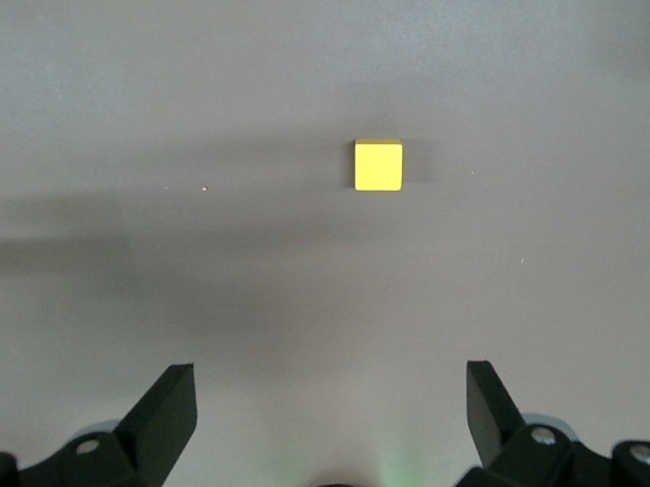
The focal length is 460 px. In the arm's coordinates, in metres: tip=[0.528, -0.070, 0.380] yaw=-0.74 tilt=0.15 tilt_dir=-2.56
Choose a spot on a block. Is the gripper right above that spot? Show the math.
Block: at (378, 163)
Going straight down, the gripper lands at: (359, 178)
Offset right in the picture ≈ 0.020 m
Offset up in the picture ≈ 0.015 m
Picture right, in the arm's axes = (cos(yaw), sin(yaw)) = (cos(-0.74), sin(-0.74)) = (0.738, -0.674)
Picture up, in the arm's axes = (-sin(yaw), cos(yaw)) = (0.674, 0.738)
Move = offset right × picture right + offset up × picture up = 0.020 × (0.738, -0.674) + 0.015 × (0.674, 0.738) = (0.025, -0.002) m
New position = tip + move = (0.528, -0.070) + (0.025, -0.002) = (0.553, -0.072) m
Length of the move = √(0.025² + (-0.002)²) = 0.025 m
Lined up (within 0.02 m)? 0.025 ≥ 0.02, so no
